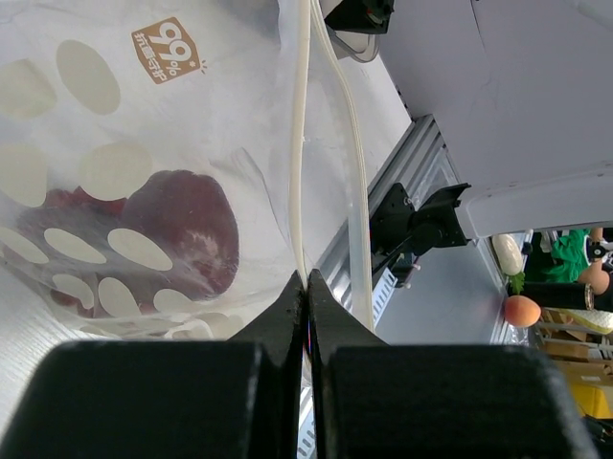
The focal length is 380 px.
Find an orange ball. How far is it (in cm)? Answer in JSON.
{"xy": [522, 313], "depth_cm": 90.8}
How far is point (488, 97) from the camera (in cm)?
68.0
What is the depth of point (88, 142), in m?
0.309
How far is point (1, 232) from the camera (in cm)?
26.8
